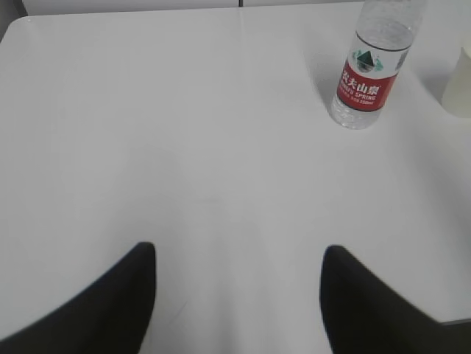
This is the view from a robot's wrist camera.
Question: How far does the TCP still need to travel forward to reach the level of the bottle seen at (369, 70)? Reply in plain English.
Answer: I'd say 0.308 metres.

Question: The bottle seen at (369, 70) sits on which side of the fingers, left or right? Reply in plain English.
Answer: Right for the bottle seen at (369, 70).

Question: As the gripper's camera sees it, which way, up or down, to aim at the bottle seen at (369, 70)? Reply in plain English.
Answer: Direction: up.

